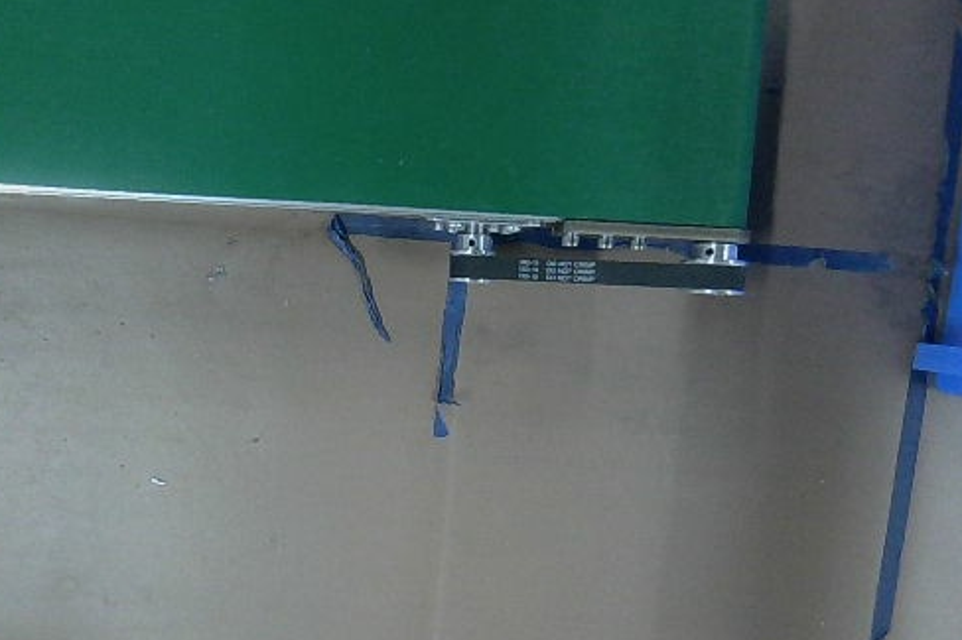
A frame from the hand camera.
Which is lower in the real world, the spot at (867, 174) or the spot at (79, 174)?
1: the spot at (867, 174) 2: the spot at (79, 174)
1: the spot at (867, 174)
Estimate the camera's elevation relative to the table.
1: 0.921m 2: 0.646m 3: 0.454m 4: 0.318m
3: 0.454m
